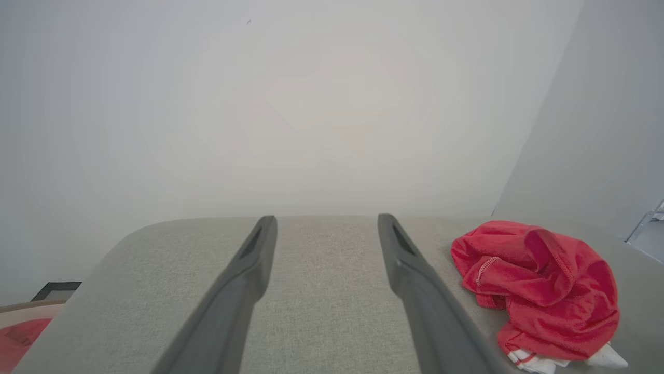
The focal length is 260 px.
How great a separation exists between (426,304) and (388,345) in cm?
25.8

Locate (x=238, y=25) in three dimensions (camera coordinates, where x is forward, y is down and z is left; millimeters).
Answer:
(470, -291, 174)

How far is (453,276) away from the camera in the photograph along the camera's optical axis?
363 mm

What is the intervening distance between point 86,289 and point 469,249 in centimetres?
54.7

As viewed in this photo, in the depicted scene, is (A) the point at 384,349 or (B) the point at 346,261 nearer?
(A) the point at 384,349

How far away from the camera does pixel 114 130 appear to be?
1.716 feet

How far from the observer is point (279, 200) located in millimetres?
669

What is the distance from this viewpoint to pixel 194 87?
0.51 meters

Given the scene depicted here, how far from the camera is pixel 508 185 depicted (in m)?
0.79

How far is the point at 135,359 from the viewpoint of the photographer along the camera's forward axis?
0.25m

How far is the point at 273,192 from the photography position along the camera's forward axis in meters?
0.66

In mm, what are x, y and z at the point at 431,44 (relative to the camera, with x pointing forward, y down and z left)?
(561, -303, -223)

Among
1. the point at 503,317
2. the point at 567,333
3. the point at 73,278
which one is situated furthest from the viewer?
the point at 73,278

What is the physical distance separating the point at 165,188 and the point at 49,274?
46.4cm

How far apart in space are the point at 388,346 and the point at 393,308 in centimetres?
4.8

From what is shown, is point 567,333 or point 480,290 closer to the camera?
point 567,333

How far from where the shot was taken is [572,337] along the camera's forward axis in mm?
246

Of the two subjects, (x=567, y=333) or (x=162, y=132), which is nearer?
(x=567, y=333)

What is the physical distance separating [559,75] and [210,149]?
0.91m

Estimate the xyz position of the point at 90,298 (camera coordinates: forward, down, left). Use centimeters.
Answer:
(30.9, 15.2, 30.9)

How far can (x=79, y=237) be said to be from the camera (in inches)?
24.77

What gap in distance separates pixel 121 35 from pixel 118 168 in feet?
0.94

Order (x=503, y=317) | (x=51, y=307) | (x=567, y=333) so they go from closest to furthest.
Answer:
(x=567, y=333), (x=503, y=317), (x=51, y=307)
